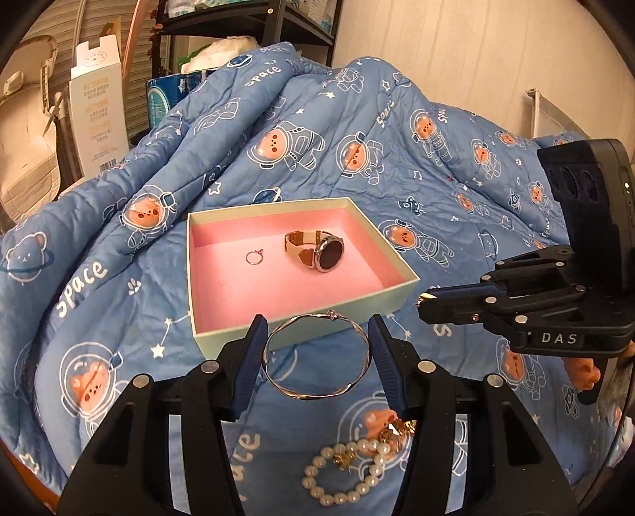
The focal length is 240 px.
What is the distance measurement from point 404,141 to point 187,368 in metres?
0.511

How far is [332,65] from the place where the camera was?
1.058 m

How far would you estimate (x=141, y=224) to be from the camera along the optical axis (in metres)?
0.221

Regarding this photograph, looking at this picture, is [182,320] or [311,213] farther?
[311,213]

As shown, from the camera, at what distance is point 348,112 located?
0.345m

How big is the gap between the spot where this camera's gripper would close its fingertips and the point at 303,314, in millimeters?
41

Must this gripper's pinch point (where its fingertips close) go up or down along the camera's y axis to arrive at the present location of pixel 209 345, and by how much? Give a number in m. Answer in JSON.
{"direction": "down", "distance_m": 0.027}

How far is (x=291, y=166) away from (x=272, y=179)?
0.115 feet

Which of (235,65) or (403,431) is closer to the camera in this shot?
(403,431)

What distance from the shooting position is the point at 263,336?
0.110 m

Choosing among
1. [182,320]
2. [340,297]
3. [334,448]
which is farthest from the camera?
[340,297]

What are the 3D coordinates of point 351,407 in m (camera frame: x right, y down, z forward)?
(0.027, 0.118, 0.163)

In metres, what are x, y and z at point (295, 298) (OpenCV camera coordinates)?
(-0.021, 0.042, 0.239)

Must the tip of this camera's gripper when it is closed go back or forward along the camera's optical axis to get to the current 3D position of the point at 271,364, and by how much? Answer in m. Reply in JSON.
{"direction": "forward", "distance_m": 0.053}

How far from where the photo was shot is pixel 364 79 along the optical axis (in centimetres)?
35.1

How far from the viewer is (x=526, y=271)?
0.122 m

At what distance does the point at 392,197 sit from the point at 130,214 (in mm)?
417

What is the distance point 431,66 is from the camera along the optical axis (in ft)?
2.940

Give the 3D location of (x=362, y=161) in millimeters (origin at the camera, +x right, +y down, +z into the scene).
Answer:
(80, -164, 393)

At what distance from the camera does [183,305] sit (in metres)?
0.201

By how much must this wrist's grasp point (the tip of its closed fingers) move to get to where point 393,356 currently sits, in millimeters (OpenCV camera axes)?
(30, 3, -47)

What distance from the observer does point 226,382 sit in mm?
71

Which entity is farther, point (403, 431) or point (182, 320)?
point (182, 320)

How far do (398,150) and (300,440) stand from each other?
488 millimetres

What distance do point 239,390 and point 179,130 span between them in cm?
39.7

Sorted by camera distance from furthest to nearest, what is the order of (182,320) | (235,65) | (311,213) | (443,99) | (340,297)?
(443,99) > (235,65) > (311,213) > (340,297) > (182,320)

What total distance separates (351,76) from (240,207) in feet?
1.018
